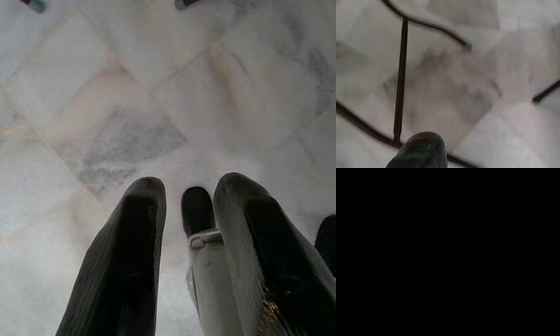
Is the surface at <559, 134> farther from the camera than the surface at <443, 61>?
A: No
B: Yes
A
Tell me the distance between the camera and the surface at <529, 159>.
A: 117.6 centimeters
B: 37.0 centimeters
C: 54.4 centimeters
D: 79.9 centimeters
D
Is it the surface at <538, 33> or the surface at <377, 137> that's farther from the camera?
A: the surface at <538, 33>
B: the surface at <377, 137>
A
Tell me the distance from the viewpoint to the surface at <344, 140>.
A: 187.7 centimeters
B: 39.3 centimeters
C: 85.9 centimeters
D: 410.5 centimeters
C
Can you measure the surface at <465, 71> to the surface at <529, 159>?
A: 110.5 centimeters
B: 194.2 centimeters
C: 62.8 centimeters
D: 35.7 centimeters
D
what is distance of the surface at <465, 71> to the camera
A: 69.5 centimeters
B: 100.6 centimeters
B
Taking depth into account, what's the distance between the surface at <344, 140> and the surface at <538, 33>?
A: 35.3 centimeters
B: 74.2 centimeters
B
